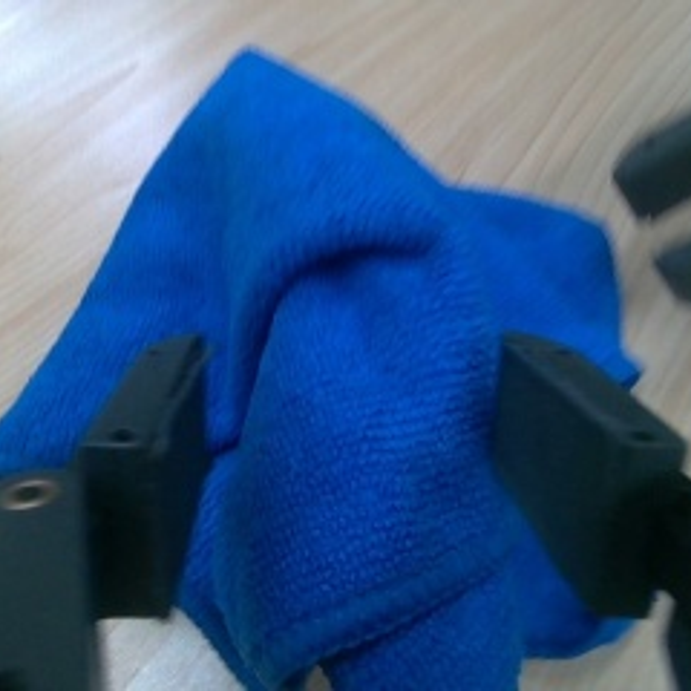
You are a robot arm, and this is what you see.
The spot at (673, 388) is 0 millimeters above the table.
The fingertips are 52 millimeters off the table.
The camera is 151 millimeters above the table.
